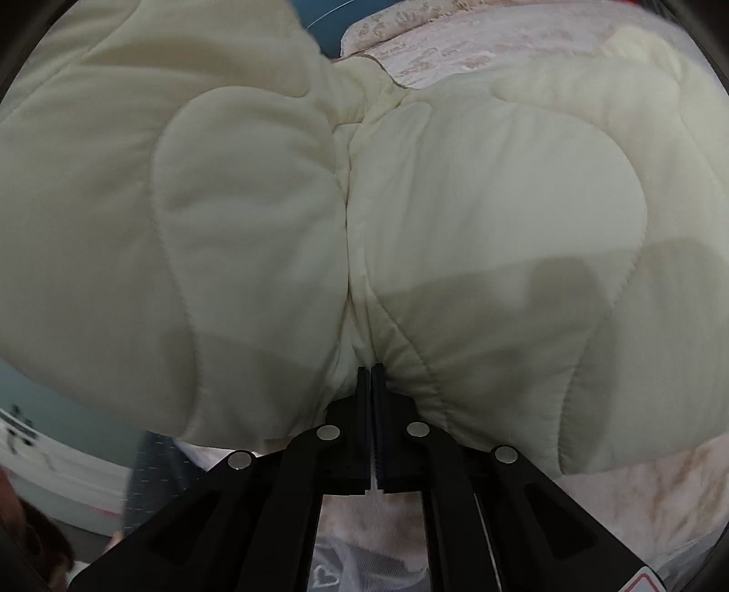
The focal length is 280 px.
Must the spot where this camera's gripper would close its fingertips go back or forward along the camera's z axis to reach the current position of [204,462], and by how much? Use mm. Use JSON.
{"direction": "forward", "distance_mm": 74}

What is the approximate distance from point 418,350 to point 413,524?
0.08 metres

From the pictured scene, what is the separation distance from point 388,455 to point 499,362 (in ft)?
0.16

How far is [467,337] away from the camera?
96 mm

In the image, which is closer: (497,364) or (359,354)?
(497,364)

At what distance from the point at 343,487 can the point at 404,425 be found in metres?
0.03

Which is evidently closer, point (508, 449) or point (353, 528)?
point (508, 449)

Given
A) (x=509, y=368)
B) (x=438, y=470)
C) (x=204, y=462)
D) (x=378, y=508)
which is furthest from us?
(x=204, y=462)

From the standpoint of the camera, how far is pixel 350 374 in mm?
121

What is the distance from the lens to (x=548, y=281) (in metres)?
0.08

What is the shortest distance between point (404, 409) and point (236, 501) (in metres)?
0.06

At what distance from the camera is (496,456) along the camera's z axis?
6.6 cm

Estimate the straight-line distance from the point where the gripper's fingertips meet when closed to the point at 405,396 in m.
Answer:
0.03

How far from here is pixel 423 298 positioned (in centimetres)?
10.8

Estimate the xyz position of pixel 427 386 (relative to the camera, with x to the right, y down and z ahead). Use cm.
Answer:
(2.4, 3.2, 10.9)

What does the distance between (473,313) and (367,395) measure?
0.161 ft

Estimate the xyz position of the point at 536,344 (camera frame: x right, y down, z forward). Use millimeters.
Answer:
(56, 12, 80)

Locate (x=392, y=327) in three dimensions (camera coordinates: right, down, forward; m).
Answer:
(0.011, 0.009, 0.118)

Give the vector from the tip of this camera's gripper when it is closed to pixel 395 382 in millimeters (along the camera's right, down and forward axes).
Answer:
(12, -4, -10)

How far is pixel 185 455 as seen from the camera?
22.6 cm

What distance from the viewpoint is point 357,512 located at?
11.1cm

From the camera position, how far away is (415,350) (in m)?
0.11

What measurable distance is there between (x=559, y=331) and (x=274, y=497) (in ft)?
0.31

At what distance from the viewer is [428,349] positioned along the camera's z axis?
0.11 meters

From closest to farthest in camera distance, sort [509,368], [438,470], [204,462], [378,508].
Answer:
1. [438,470]
2. [509,368]
3. [378,508]
4. [204,462]

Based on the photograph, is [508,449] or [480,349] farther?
[480,349]

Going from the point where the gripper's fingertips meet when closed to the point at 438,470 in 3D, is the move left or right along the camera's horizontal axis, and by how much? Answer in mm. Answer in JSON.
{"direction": "right", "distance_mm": 17}
